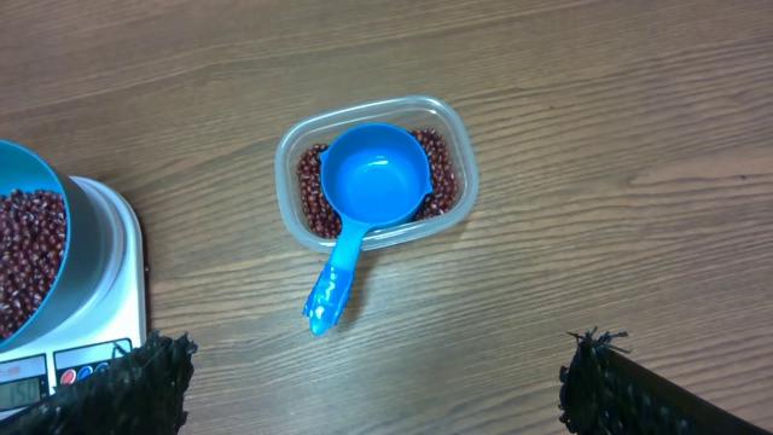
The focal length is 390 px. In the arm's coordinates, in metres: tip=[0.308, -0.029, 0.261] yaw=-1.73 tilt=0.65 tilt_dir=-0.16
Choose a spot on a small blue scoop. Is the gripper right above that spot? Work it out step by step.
Small blue scoop: pixel (376, 175)
Going straight down, the gripper lands at: (384, 320)
Gap right in the image ~ -0.009 m
Gap up in the image ~ 0.129 m
Image right, in the arm's axes = (cos(yaw), sin(yaw)) = (cos(-1.73), sin(-1.73)) = (-0.159, -0.987)
Image up, in the arm's axes = (-sin(yaw), cos(yaw)) = (0.987, -0.159)
Move = gap right * image right + gap up * image up = -0.009 * (-0.159, -0.987) + 0.129 * (0.987, -0.159) = (0.129, -0.012) m
New position = tip + move = (0.308, -0.029) + (0.129, -0.012) = (0.437, -0.041) m
Length of the move = sqrt(0.129**2 + (-0.012)**2) = 0.130 m
Lined up (within 0.02 m)? 0.130 >= 0.02, so no
